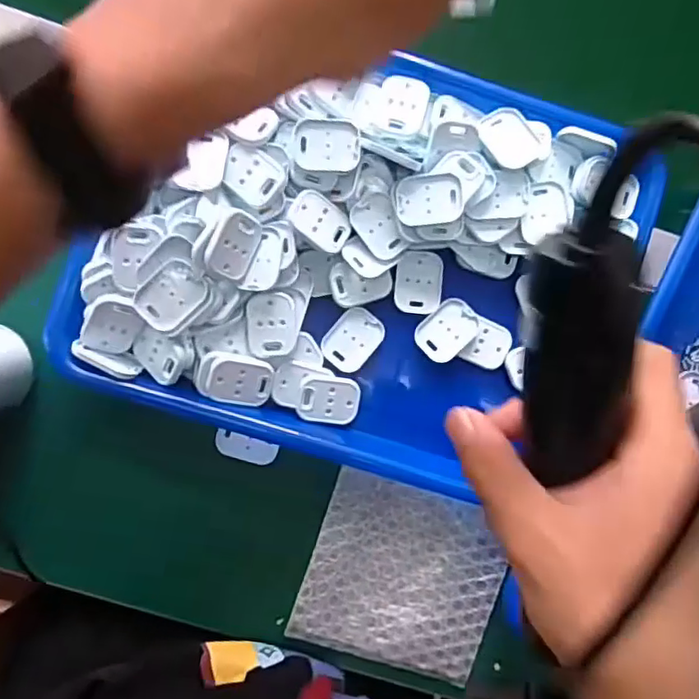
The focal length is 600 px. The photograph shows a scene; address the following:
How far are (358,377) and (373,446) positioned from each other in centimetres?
4.6

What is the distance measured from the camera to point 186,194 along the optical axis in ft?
1.154

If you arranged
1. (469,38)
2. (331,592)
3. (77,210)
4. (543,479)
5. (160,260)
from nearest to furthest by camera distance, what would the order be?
(77,210) < (543,479) < (160,260) < (331,592) < (469,38)

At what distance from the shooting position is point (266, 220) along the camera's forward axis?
0.361 m

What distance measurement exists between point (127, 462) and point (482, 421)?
0.889 ft

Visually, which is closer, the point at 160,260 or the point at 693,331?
the point at 160,260

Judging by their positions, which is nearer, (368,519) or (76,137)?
(76,137)

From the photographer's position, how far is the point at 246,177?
35.6 centimetres

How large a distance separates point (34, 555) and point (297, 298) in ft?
0.748

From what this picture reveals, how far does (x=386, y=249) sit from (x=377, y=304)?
3.6cm

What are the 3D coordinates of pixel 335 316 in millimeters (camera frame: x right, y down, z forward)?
(-9, -21, 384)

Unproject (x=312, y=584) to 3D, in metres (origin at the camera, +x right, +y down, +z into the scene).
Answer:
(-0.024, 0.150, 0.382)

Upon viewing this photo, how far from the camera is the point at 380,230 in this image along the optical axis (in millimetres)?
375

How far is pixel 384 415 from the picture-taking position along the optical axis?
385 millimetres

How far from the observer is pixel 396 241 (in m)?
0.376

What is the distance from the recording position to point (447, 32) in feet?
2.578

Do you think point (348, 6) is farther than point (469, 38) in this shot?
No

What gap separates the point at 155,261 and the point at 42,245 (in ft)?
0.439

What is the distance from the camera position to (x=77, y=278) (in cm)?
34.9

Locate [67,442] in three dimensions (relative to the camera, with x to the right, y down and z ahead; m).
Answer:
(-0.185, 0.061, 0.391)

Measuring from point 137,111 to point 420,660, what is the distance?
361 mm

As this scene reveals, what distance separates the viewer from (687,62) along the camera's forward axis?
63.4 cm

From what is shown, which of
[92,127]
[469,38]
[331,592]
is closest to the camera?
[92,127]
